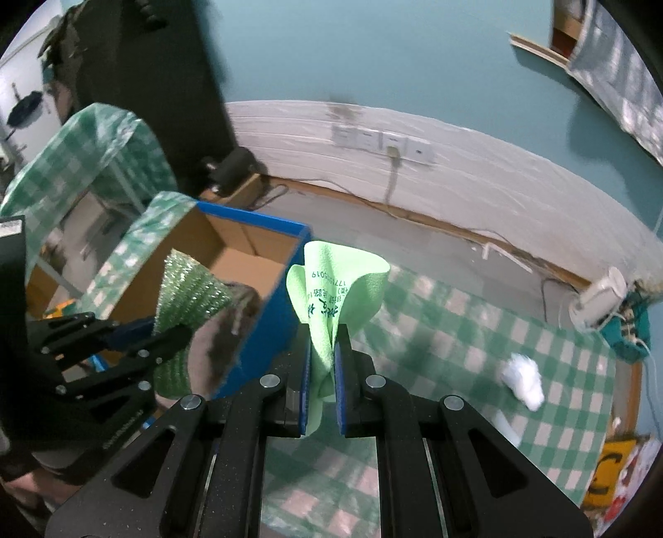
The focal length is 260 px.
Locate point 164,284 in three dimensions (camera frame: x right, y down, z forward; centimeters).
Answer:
(-11.1, 1.2, 15.7)

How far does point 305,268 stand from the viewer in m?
0.128

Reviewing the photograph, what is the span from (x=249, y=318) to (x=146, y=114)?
2.746 feet

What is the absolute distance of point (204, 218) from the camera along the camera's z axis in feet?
1.371

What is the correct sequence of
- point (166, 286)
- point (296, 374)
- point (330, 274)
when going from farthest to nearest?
1. point (166, 286)
2. point (330, 274)
3. point (296, 374)

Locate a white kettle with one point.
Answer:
(597, 299)

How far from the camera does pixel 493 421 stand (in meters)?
0.249

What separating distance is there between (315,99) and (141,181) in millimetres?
604

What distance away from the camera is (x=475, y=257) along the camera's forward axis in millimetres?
809

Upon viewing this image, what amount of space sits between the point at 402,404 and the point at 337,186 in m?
1.011

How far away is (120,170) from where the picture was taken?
0.512 metres

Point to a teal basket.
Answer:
(630,331)

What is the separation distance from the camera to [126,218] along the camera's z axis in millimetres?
1194

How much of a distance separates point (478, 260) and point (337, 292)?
34.63 inches

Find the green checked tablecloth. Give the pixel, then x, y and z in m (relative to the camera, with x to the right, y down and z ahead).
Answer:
(456, 331), at (0.194, 0.091, 0.323)

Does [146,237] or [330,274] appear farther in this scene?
[146,237]

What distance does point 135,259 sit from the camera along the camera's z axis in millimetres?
494

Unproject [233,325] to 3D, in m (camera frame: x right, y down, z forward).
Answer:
(-0.113, 0.074, 0.314)

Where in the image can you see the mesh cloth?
(186,285)

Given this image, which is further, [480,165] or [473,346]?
[480,165]

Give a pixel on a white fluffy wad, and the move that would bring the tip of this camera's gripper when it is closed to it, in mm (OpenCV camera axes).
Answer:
(524, 380), offset (272, 114, 107)

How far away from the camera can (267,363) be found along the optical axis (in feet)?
0.986

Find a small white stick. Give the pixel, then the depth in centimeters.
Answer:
(505, 428), 23.5 centimeters
